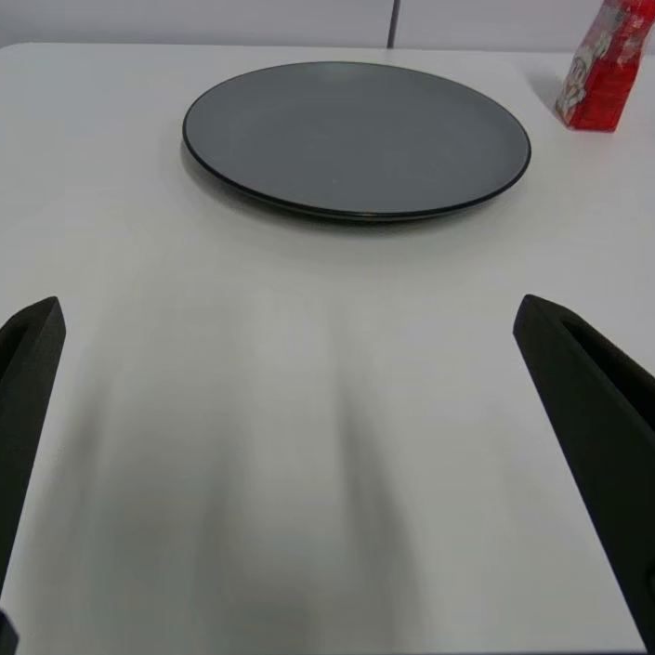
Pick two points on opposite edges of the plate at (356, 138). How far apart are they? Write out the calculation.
Physical span ≈ 22.4 cm
Edge pixels: (182, 124), (530, 159)
Span in pixels = √((530 − 182)² + (159 − 124)²) = 350 px
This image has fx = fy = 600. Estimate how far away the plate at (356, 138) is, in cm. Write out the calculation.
Depth = focal length × physical span / span in pixels = 600 × 22.4 / 350 = 38.4 cm
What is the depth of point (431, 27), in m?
0.563
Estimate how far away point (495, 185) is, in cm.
35.4
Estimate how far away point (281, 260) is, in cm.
31.9
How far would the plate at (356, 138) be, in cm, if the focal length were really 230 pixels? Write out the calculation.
Depth = focal length × physical span / span in pixels = 230 × 22.4 / 350 = 14.7 cm
